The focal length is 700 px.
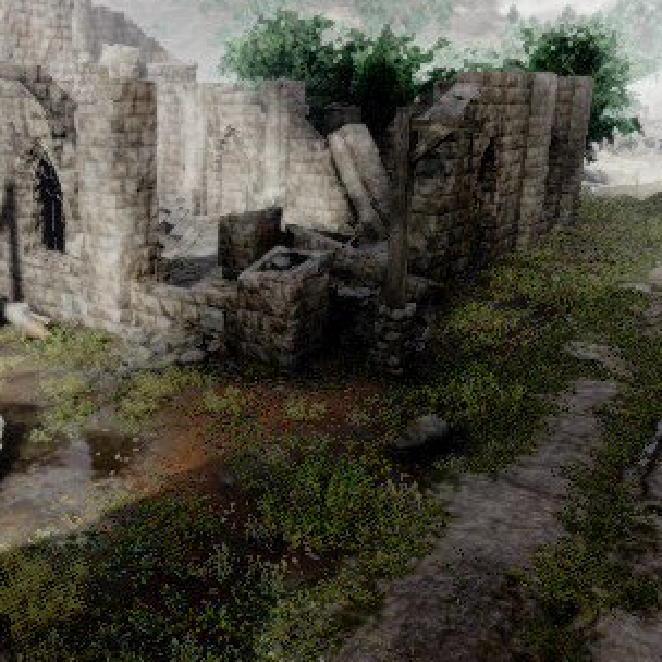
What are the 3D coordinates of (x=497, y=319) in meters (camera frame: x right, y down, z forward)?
(3.59, -0.33, 16.38)

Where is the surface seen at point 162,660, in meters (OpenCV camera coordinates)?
(-1.59, 3.03, 6.50)

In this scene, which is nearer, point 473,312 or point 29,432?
point 29,432

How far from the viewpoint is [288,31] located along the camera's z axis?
44943mm

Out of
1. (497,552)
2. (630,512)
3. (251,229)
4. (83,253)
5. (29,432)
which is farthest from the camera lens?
(251,229)

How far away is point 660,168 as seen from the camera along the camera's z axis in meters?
65.8

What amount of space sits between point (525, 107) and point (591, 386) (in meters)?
13.0

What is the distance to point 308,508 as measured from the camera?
8.88m

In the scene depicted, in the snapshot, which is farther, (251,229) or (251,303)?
(251,229)

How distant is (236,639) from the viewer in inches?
273

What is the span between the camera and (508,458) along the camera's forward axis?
409 inches

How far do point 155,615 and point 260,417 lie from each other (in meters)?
4.89

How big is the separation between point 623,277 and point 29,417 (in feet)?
54.1

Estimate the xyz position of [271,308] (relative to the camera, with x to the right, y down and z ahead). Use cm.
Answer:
(-120, -46, 1320)

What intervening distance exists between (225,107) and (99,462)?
23.6 metres

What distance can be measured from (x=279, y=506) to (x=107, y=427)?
3.90 meters

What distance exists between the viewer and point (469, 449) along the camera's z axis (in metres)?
10.9

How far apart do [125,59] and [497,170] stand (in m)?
20.3

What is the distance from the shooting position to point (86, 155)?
14844 mm

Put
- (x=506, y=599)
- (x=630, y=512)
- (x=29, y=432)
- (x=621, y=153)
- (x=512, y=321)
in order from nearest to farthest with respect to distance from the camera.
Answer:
1. (x=506, y=599)
2. (x=630, y=512)
3. (x=29, y=432)
4. (x=512, y=321)
5. (x=621, y=153)

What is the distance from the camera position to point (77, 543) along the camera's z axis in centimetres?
804

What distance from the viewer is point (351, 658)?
6.73 meters

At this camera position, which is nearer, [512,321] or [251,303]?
[251,303]
